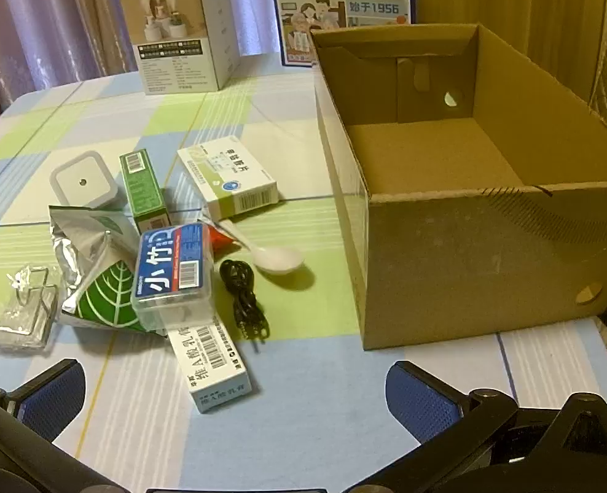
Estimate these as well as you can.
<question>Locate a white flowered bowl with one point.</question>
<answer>I can't tell, because I don't see any white flowered bowl.</answer>
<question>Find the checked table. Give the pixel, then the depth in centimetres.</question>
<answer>(126, 419), 28.7 centimetres</answer>
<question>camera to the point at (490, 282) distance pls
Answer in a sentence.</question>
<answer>The distance between the lens and the point at (490, 282) is 28.5 centimetres.</answer>
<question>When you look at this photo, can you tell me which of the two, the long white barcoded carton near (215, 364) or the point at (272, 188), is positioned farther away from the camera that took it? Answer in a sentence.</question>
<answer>Of the two, the long white barcoded carton near (215, 364) and the point at (272, 188), the farther is the point at (272, 188).</answer>
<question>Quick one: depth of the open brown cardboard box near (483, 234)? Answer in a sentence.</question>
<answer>Looking through the camera, the open brown cardboard box near (483, 234) is about 25.8 centimetres away.</answer>
